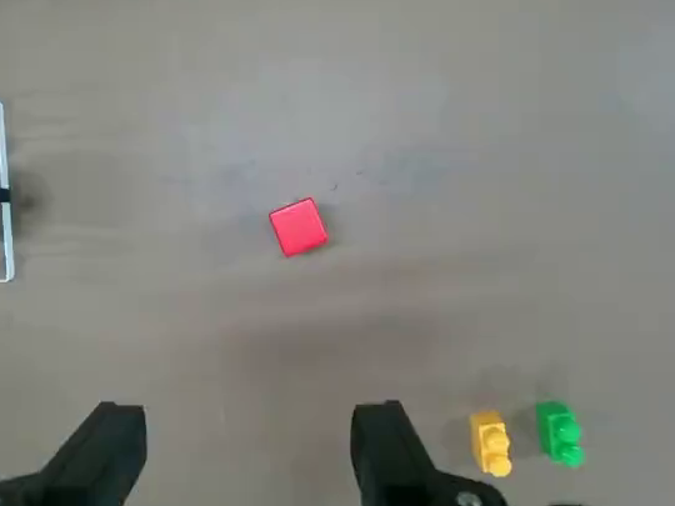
Operator: I'm wondering whether the red cube is less wide than 3 inches. (yes/no)
Robot: yes
